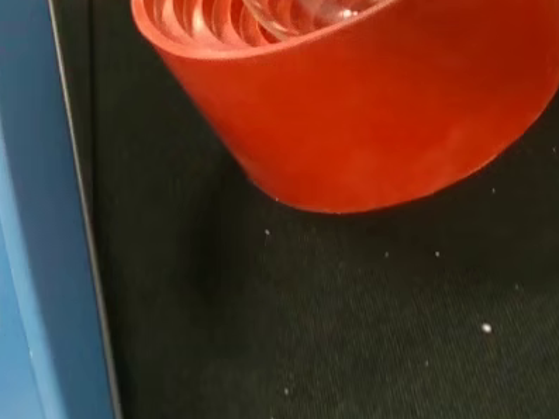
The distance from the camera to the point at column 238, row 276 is 20.2 cm.
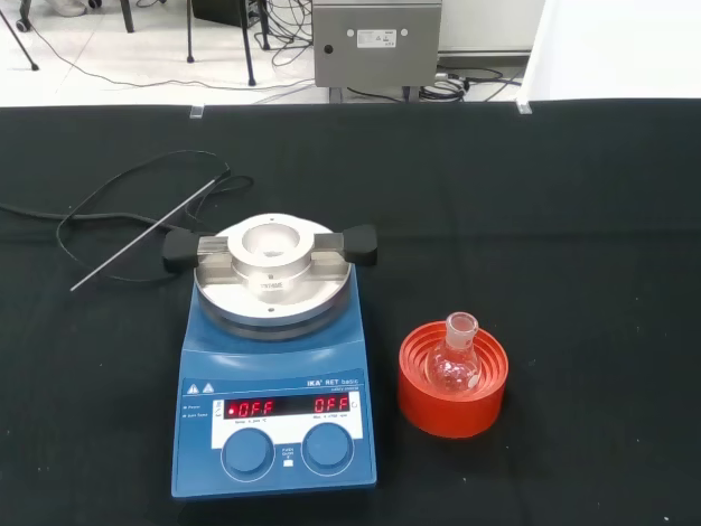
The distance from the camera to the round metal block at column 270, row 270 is 58.6 cm.
